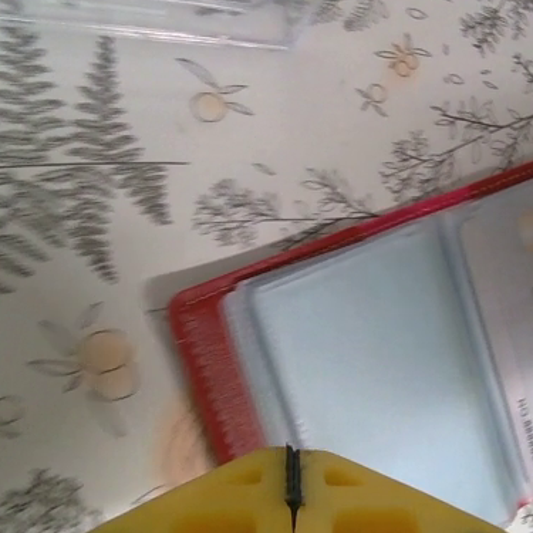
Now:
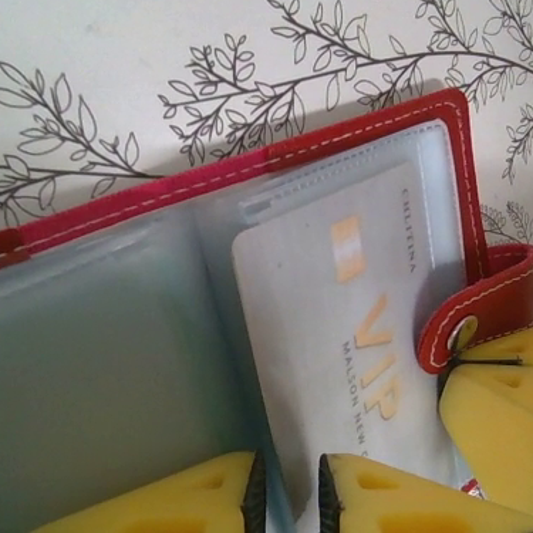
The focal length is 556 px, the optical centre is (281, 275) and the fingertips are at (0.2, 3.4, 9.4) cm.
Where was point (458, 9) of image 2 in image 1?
out of view
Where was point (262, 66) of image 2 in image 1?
[432, 145]
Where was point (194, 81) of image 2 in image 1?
[396, 161]
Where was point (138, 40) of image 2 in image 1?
[366, 145]
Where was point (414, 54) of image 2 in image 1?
[527, 117]
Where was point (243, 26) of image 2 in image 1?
[419, 125]
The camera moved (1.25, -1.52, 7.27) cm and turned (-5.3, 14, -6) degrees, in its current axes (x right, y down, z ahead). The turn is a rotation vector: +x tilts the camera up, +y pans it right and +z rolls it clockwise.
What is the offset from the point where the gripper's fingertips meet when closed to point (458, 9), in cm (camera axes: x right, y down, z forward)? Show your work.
Match in image 1: out of view, so can't triangulate
Depth by eye ≈ 13.1 cm
Right of the camera = (x − centre x) × depth ÷ focal length = (458 − 281) × 13.1 ÷ 556 = 4.2 cm
Down from the camera = (y − centre y) × depth ÷ focal length = (9 − 275) × 13.1 ÷ 556 = -6.3 cm
From the fingertips = (right, down, depth) − fingertips = (4.2, -6.3, 13.1) − (0.2, 3.4, 9.4) = (4.0, -9.7, 3.7) cm
Is that point where the fingertips would close? no
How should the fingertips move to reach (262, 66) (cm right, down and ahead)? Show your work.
Match in image 1: (432, 145)
Lens distortion: small
Corrected for the turn = (432, 145) rotated by (5.3, -14, 6) degrees = (310, 105)
Disparity in x = 310 − 262 = 48 px
Pixels from centre = 310 − 281 = 29 px
Depth = (focal length × move right − pixels from centre × move ahead) ÷ disparity = (556 × 1.25 − 29 × 7.27) ÷ 48 = (695 − 210.83) ÷ 48 = 484.17 ÷ 48 = 10.1 cm
Right of the camera = (x − centre x) × depth ÷ focal length = (262 − 281) × 10.1 ÷ 556 = -0.3 cm
Down from the camera = (y − centre y) × depth ÷ focal length = (66 − 275) × 10.1 ÷ 556 = -3.8 cm
From the fingertips = (right, down, depth) − fingertips = (-0.3, -3.8, 10.1) − (0.2, 3.4, 9.4) = (-0.5, -7.2, 0.7) cm
Is that point where the fingertips would close? no
